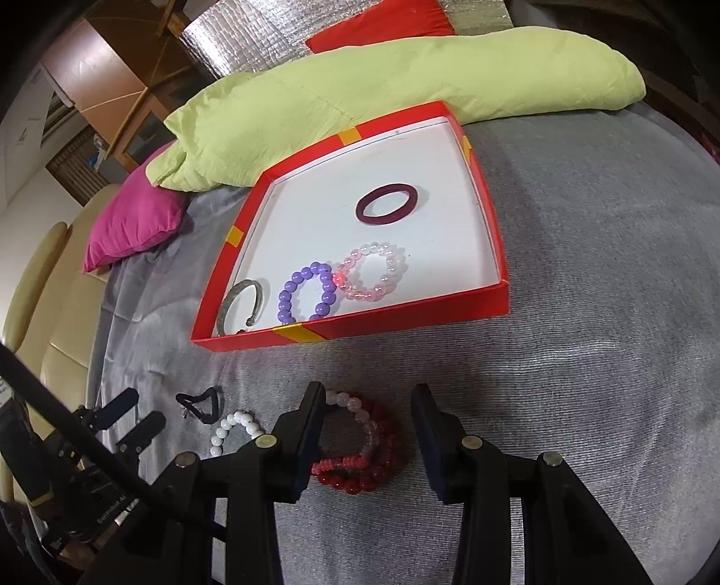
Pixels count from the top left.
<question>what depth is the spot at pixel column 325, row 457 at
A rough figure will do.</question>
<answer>About 15 centimeters.</answer>
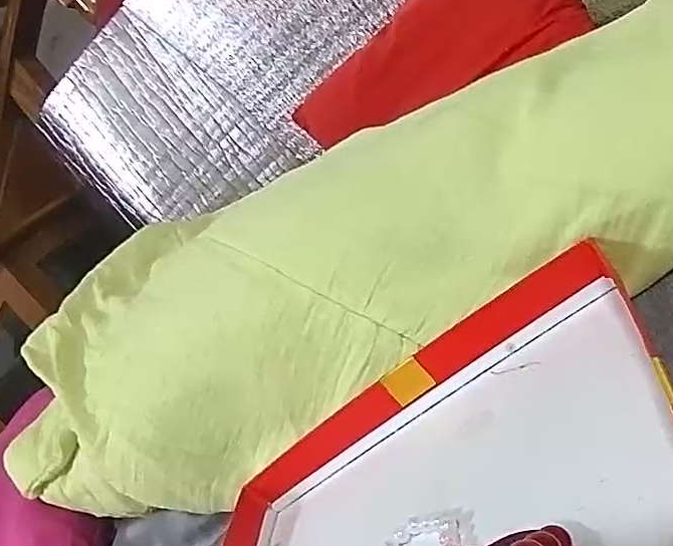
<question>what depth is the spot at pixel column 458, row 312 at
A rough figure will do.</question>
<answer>About 32 centimeters.</answer>
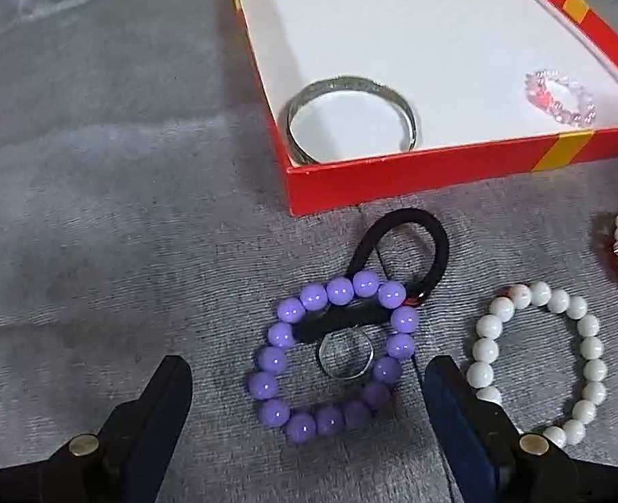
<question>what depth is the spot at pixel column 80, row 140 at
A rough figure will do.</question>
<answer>About 19 centimeters.</answer>
